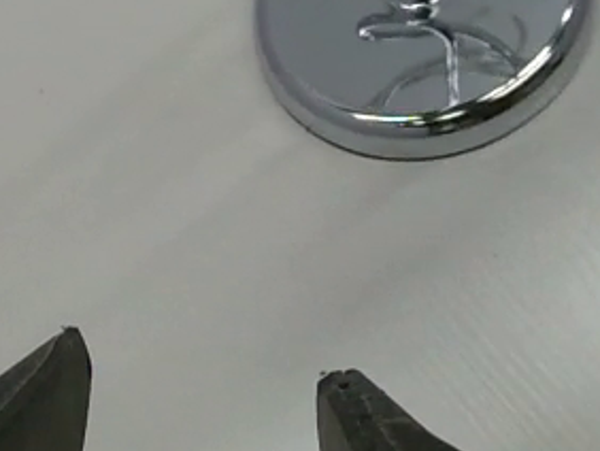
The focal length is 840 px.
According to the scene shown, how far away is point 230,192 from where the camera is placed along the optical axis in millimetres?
374

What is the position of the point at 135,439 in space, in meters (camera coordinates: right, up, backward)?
(-0.070, -0.090, -0.343)

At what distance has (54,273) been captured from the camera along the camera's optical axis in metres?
0.377

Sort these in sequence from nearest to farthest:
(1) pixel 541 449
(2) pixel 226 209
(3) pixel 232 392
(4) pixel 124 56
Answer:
1. (1) pixel 541 449
2. (3) pixel 232 392
3. (2) pixel 226 209
4. (4) pixel 124 56

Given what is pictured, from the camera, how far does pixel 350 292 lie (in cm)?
34.8

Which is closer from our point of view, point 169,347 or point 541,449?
point 541,449

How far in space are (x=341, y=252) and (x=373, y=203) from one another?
2.5 centimetres

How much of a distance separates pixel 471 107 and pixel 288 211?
0.087 meters

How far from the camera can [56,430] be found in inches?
4.97

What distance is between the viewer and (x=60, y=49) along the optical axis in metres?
0.419

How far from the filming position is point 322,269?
0.354 meters

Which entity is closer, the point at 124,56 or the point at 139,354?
the point at 139,354

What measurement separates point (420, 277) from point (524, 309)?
0.042m

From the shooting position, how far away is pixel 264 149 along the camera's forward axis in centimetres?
37.8

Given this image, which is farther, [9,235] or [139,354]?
[9,235]

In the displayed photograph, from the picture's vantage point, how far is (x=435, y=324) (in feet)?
1.104

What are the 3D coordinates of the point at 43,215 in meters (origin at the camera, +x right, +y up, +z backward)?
(-0.122, 0.005, -0.388)

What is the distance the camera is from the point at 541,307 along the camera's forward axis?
0.332 m

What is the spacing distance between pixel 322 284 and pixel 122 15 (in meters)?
0.176

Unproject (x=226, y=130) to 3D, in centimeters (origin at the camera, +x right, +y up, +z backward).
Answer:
(-3.4, 4.3, -38.5)

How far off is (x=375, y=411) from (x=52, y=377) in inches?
1.96

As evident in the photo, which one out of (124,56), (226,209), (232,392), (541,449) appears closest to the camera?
(541,449)
